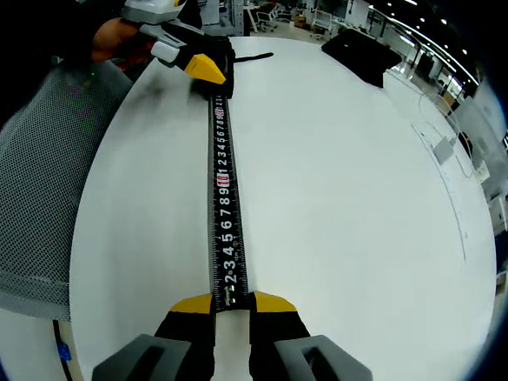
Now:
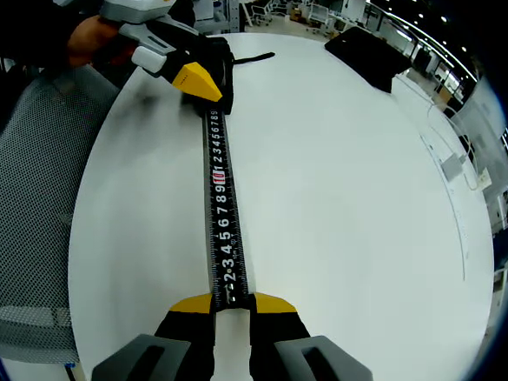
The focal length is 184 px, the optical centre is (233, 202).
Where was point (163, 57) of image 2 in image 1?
[177, 50]
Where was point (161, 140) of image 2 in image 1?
[171, 121]
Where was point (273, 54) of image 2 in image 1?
[272, 54]
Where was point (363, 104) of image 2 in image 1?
[354, 97]
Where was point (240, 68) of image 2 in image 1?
[241, 65]
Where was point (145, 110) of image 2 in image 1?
[156, 100]
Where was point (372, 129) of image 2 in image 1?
[361, 116]
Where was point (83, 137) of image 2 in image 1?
[98, 122]
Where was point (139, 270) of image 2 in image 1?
[143, 225]
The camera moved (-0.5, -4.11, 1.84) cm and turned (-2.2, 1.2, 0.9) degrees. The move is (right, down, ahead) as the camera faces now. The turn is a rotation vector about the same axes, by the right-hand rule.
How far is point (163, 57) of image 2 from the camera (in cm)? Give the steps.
In image 1: (177, 50)
Lens distortion: too large to triangulate
Estimated depth ≈ 12.0 cm
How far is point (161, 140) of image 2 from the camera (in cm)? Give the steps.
In image 1: (171, 121)
Lens distortion: too large to triangulate
Estimated depth ≈ 18.8 cm
